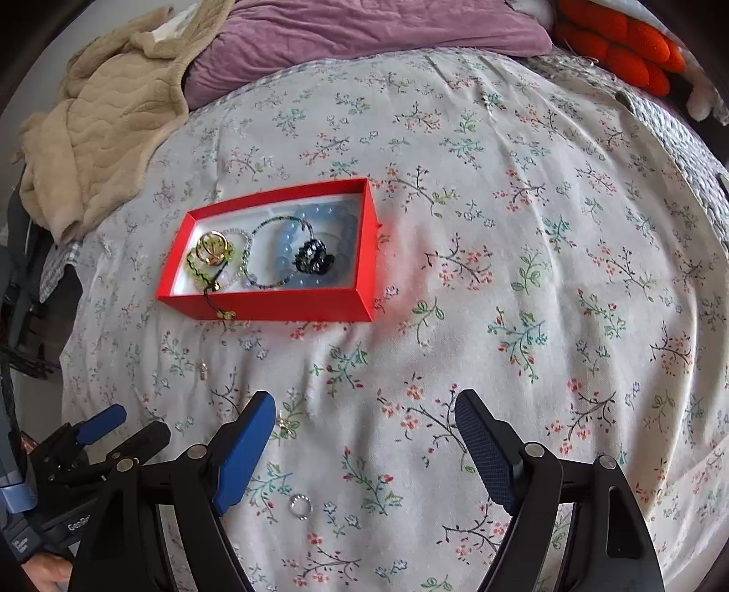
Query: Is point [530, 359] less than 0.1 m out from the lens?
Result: Nope.
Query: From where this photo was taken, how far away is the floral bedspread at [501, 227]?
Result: Approximately 0.209 m.
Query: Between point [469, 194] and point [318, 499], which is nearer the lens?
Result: Point [318, 499].
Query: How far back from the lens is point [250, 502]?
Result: Approximately 0.169 m.
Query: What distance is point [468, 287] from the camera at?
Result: Approximately 0.198 m.
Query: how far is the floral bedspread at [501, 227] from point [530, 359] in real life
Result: Approximately 0.113 m.
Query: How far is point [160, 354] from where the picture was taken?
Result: Approximately 0.228 m.
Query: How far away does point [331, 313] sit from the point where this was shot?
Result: Approximately 0.196 m.
